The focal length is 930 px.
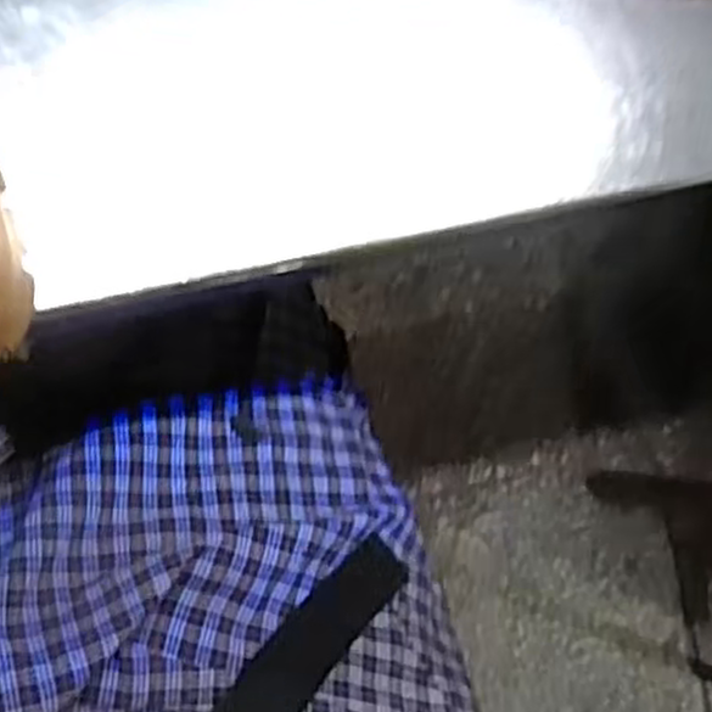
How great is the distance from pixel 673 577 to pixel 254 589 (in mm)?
866

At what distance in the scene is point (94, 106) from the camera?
0.304m

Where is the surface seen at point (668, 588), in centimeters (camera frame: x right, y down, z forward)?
(36.0, 27.8, 117.1)

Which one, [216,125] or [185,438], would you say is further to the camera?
[185,438]

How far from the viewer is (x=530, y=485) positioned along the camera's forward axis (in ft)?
3.729

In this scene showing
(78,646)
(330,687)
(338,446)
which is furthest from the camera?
(338,446)

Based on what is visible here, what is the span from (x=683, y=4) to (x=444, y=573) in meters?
0.823

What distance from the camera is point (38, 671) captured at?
0.368m

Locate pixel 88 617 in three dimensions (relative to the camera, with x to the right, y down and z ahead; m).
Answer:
(-0.118, 0.115, 0.389)

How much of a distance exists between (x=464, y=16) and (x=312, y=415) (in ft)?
0.748

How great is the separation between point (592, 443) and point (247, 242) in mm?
909

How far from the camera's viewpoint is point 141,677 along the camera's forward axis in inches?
15.82

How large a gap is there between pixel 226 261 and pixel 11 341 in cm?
8.1

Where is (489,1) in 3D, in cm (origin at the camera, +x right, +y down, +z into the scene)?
(4.5, -12.5, 34.8)

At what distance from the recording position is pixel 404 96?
33.7 cm

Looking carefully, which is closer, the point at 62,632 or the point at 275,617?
the point at 62,632

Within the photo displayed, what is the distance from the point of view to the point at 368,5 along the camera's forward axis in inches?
13.19

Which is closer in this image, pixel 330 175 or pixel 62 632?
pixel 330 175

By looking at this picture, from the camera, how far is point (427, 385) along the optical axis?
1.124 m

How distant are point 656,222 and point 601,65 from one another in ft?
2.750

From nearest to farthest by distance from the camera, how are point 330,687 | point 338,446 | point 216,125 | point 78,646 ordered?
point 216,125
point 78,646
point 330,687
point 338,446

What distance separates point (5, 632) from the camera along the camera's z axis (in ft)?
1.236

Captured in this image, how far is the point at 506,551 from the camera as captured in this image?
1.119 metres
